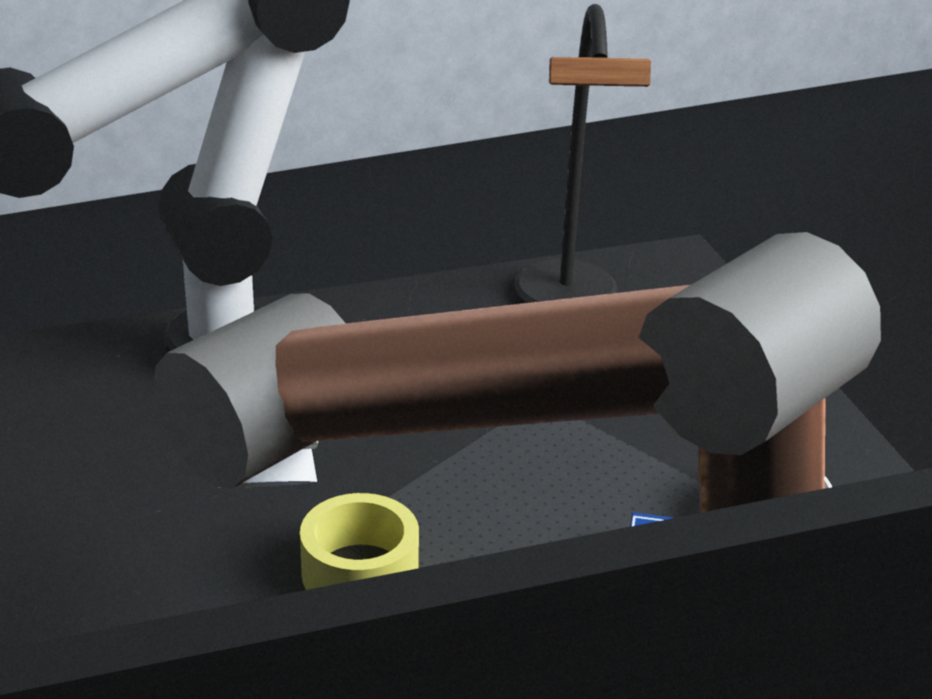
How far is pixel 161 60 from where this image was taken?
1.430m

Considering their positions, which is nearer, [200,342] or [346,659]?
[346,659]

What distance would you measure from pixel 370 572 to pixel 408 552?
0.037 metres

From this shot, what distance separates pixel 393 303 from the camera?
174.4 centimetres

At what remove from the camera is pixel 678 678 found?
58.7 cm

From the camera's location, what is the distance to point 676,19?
4131mm

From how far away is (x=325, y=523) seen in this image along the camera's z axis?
136.8 centimetres

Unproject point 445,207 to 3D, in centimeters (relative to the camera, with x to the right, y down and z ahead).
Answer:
(-4.9, -33.7, 377.8)

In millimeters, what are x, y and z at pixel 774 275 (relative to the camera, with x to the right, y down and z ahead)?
(152, -37, 784)

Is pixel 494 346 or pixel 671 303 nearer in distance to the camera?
pixel 671 303

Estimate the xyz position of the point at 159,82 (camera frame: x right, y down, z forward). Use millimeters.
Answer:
(-278, -242, 1441)

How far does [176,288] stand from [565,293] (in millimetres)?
1855

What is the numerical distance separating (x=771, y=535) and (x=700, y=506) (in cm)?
29.5

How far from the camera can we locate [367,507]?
4.522ft

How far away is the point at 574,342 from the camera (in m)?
0.819

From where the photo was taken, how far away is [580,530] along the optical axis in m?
1.427

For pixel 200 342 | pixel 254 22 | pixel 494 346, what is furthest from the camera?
pixel 254 22

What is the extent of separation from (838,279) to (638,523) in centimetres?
61.7

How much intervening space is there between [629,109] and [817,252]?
3.481 m

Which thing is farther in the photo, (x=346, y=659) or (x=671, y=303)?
(x=671, y=303)

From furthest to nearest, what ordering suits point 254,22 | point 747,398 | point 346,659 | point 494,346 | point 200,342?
point 254,22 → point 200,342 → point 494,346 → point 747,398 → point 346,659

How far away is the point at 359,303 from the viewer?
1.742m

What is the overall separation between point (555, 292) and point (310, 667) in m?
1.233
